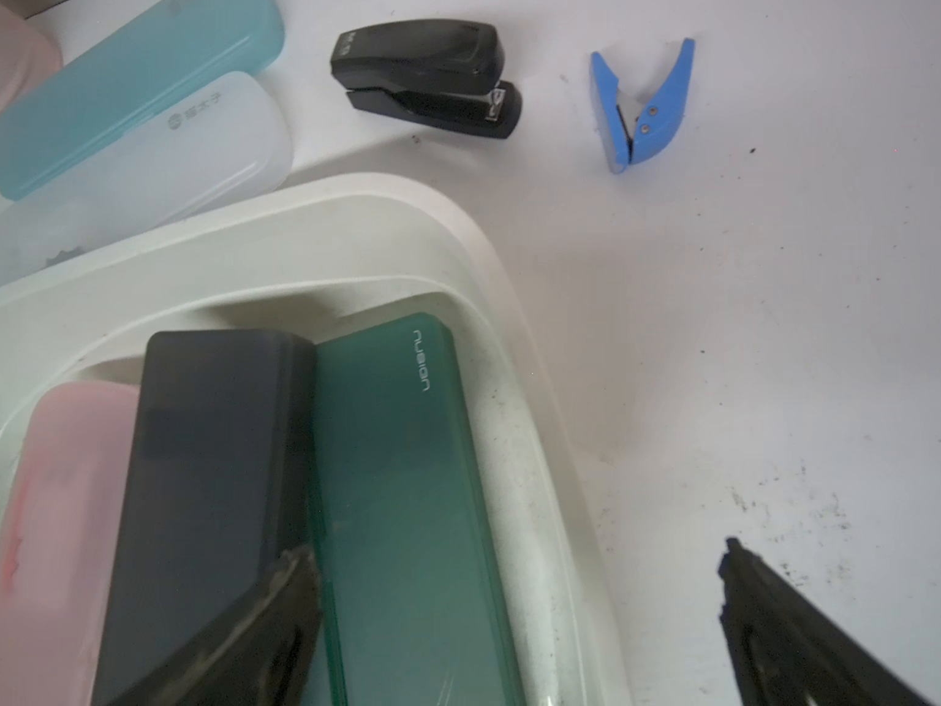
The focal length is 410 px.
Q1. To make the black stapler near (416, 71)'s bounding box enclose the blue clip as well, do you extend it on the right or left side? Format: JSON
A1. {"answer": "right"}

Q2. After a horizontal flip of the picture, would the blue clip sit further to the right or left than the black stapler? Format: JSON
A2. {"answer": "left"}

